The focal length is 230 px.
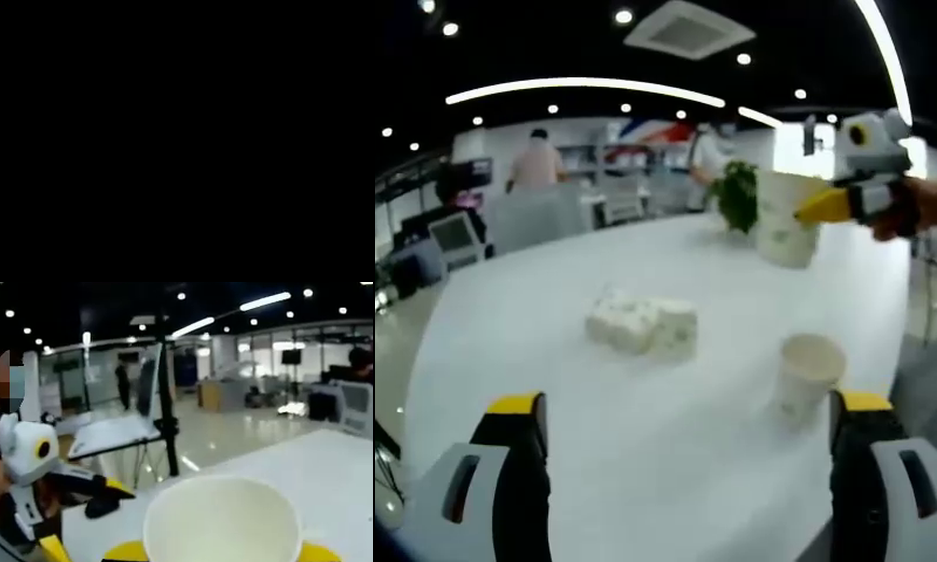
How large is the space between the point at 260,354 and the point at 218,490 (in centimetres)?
619.3

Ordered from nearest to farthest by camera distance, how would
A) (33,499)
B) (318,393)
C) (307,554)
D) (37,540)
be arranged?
1. (307,554)
2. (37,540)
3. (33,499)
4. (318,393)

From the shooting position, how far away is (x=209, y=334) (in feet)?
19.33

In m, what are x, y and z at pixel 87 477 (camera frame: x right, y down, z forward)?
(-0.153, 0.080, 0.318)

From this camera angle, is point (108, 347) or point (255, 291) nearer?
point (255, 291)

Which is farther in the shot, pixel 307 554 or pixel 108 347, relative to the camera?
pixel 108 347

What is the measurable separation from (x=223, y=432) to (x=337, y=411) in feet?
7.23

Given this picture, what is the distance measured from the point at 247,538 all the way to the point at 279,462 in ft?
2.19

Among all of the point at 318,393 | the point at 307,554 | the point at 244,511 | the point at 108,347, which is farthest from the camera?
the point at 108,347

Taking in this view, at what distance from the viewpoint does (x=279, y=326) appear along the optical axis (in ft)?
17.37

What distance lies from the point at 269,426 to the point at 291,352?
5.415ft

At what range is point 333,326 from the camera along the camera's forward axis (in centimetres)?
459.9

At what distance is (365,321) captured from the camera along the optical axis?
3.73 meters

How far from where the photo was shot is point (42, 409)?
6035mm

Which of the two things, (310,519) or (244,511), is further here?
(310,519)

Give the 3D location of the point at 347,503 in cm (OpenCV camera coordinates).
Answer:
(38.4, 19.3, 42.3)

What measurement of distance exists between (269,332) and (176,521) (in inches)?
248.01

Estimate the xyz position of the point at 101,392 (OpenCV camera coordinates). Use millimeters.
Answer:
(-2512, -897, 6396)

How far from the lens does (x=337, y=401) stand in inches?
138.81

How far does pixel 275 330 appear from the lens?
539.0 centimetres

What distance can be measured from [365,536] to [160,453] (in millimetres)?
3186

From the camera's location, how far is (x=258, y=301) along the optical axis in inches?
158.41

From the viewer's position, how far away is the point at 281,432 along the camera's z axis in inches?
147.06
